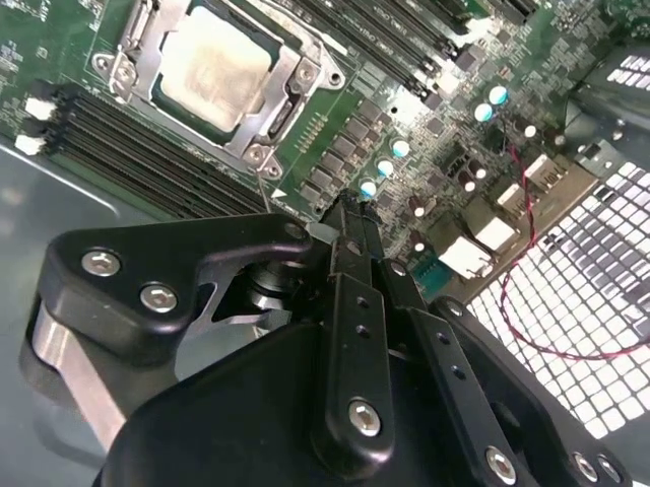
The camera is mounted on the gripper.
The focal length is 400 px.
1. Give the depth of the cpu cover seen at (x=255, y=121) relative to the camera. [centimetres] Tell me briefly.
Approximately 19.2 centimetres.
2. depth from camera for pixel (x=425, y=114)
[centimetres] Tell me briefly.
19.6 centimetres.
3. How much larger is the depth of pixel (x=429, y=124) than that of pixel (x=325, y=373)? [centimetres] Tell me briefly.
12.8 centimetres farther.
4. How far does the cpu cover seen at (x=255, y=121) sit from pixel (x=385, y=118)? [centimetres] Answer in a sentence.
It comes to 6.3 centimetres.
